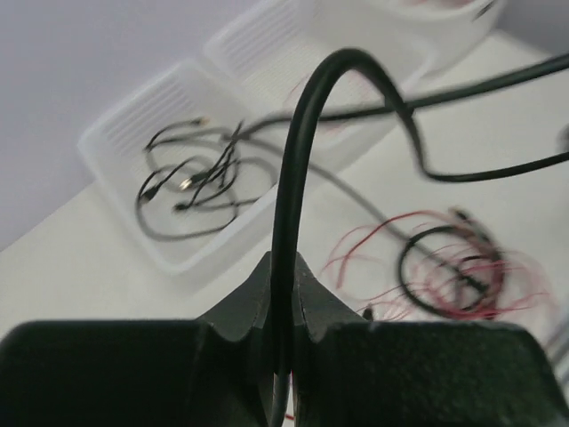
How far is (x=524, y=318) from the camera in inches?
18.10

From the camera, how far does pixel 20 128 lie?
53.9 cm

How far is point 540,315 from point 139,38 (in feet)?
2.388

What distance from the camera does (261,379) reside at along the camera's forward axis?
0.071 meters

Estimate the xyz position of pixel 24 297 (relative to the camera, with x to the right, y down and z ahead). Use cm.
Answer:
(-46.5, 13.9, 61.3)

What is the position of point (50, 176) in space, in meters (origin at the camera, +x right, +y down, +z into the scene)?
(-0.426, -0.077, 0.622)

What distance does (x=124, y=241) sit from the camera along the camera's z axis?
2.035 feet

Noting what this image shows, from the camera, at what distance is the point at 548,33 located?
2.104ft

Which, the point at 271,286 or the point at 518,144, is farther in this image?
the point at 518,144

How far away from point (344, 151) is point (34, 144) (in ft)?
1.705

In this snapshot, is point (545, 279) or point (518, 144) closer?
point (545, 279)

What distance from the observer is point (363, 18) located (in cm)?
60.2

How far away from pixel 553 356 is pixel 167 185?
641 mm

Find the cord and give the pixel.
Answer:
(300,134)

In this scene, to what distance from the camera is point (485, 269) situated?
1.607 feet

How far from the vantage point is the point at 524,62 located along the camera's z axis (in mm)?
621

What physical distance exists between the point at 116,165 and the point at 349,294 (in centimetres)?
47.4

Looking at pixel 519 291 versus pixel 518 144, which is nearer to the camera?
pixel 519 291
